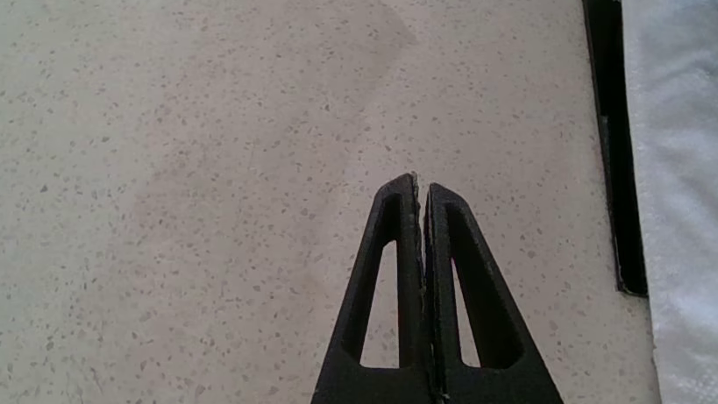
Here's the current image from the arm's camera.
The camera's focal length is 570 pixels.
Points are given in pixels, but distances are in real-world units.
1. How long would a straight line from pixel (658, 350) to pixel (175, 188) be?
27.1 cm
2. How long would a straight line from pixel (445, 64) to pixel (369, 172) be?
10.2 cm
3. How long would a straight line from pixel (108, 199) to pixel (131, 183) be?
1.5 cm
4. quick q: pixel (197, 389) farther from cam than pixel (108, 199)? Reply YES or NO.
NO
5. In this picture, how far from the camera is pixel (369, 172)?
33.3 cm
